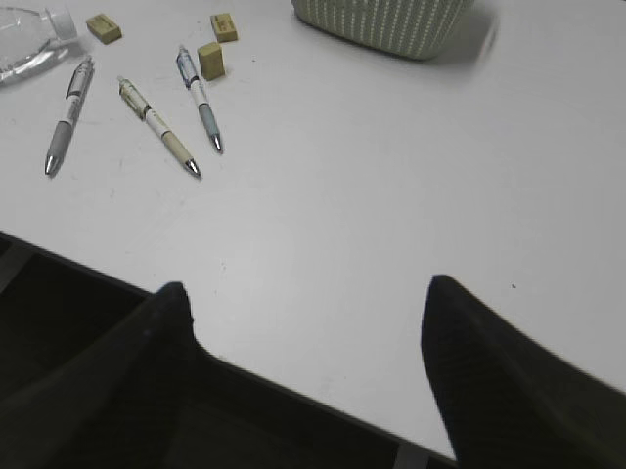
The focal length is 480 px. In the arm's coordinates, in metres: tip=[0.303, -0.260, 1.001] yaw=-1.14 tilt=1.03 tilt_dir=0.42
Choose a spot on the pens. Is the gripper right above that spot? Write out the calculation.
Pens: pixel (161, 128)
Where the gripper would land: (304, 456)
Error right in the image ≈ -0.126 m
Error up in the image ≈ 0.269 m
Image right, in the arm's axes = (cos(yaw), sin(yaw)) = (cos(-1.14), sin(-1.14)) = (0.418, -0.909)
Image up, in the arm's axes = (-sin(yaw), cos(yaw)) = (0.909, 0.418)
Move = error right * image right + error up * image up = -0.126 * (0.418, -0.909) + 0.269 * (0.909, 0.418) = (0.192, 0.227) m
Target = tip + move = (0.303, -0.260) + (0.192, 0.227) = (0.495, -0.033) m
Distance to move = sqrt(0.192^2 + 0.227^2) = 0.297 m
Lined up (within 0.02 m)? 0.297 >= 0.02, so no
